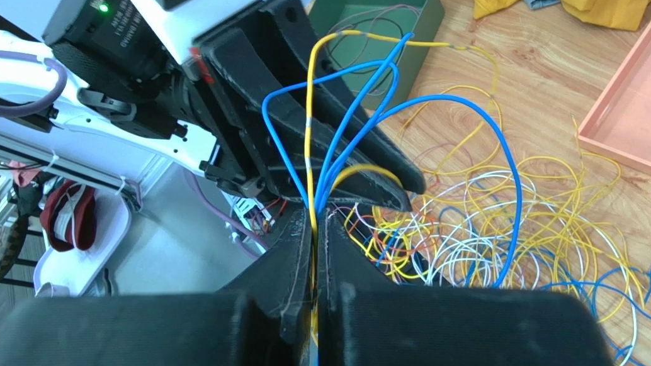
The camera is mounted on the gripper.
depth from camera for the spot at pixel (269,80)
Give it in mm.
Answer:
about 200 millimeters
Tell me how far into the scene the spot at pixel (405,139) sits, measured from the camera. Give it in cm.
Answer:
about 55.8 centimeters
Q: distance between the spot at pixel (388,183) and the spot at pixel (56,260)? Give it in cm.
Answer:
about 95.3 centimeters
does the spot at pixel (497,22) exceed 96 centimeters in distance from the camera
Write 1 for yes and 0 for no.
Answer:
0
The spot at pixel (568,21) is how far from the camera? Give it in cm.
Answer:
about 49.6 centimeters
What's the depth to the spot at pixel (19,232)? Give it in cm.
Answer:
about 138.2 centimeters
